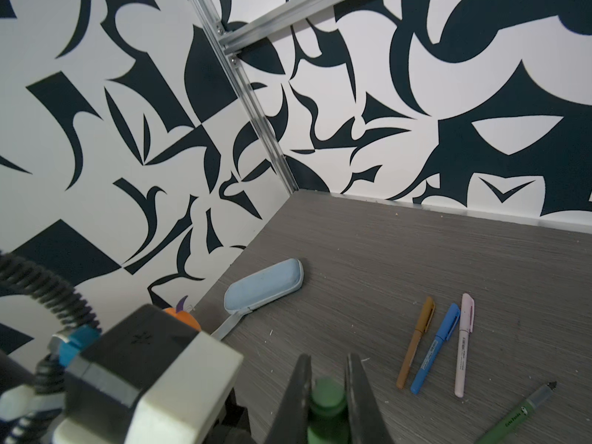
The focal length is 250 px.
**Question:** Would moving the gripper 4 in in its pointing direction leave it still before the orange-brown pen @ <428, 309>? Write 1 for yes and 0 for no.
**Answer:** 1

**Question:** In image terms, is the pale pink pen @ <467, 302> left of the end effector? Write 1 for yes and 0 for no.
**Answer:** 0

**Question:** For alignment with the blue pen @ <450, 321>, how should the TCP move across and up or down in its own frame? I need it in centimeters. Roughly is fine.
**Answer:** right: 18, down: 20

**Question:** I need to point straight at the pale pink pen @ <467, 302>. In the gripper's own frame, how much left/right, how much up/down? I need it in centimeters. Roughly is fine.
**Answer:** right: 21, down: 19

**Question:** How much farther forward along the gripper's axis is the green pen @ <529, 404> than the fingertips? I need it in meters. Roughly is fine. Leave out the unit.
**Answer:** 0.11

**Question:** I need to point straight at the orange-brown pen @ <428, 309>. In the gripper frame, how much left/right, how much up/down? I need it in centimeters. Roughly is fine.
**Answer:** right: 16, down: 21

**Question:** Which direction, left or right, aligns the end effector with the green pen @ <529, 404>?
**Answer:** right

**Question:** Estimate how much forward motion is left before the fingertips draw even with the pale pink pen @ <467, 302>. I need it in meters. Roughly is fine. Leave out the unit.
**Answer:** 0.23

